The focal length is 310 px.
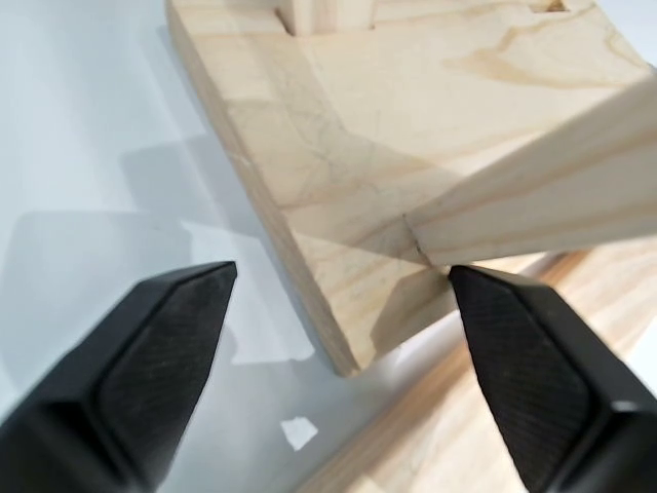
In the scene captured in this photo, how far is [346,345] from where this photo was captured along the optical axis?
91 millimetres

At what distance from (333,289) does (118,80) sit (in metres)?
0.128

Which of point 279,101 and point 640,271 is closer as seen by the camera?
point 279,101

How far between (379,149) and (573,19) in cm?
16.7

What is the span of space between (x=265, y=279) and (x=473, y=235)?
76 millimetres

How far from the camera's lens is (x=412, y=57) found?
12.9cm

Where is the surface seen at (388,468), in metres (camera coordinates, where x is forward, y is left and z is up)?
(0.098, -0.018, -0.065)

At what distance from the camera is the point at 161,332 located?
0.063m

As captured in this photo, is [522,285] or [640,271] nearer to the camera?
[522,285]

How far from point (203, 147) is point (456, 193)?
0.105 metres

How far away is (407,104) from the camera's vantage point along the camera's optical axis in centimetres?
12.0

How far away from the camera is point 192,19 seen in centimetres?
11.4

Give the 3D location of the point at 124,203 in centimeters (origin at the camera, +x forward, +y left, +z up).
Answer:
(11.6, 7.7, 2.2)

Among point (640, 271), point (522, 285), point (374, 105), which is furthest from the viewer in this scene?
point (640, 271)

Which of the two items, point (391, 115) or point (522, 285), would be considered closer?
point (522, 285)

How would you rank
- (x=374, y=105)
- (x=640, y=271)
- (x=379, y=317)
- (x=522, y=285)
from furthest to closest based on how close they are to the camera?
(x=640, y=271) > (x=374, y=105) > (x=379, y=317) > (x=522, y=285)

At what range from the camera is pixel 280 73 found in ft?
0.362

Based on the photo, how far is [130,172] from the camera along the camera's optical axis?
0.393ft

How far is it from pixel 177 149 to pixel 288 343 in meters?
0.090

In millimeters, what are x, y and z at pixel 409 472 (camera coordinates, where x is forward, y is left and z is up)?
(100, -24, -67)

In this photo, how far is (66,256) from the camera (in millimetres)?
106

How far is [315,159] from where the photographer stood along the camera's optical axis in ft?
0.334

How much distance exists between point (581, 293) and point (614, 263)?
0.029m
